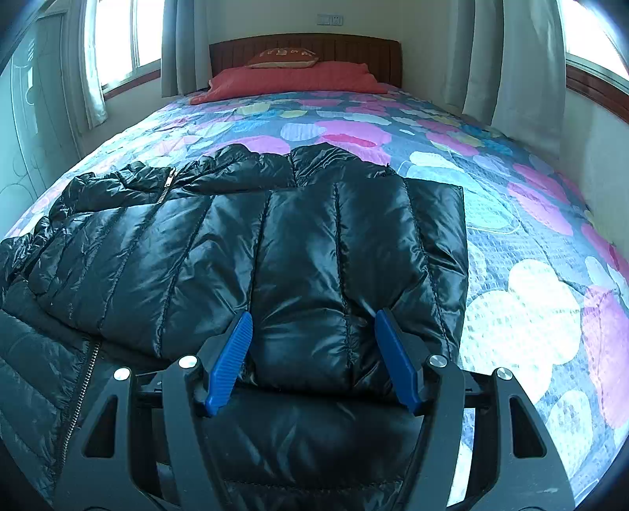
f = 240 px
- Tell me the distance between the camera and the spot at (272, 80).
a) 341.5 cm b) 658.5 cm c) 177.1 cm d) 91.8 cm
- d)
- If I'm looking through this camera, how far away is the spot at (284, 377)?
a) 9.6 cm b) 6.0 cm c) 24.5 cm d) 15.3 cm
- a)
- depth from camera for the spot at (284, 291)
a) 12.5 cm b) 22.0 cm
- a)
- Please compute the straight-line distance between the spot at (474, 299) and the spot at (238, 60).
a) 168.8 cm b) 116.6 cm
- a)
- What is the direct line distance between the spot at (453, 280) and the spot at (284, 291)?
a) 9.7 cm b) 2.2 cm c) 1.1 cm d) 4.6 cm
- a)
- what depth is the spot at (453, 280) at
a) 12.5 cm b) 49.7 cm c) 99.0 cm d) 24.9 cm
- a)
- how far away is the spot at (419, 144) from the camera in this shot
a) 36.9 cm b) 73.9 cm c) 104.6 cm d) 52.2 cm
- a)
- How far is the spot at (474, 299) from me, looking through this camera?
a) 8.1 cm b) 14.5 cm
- b)
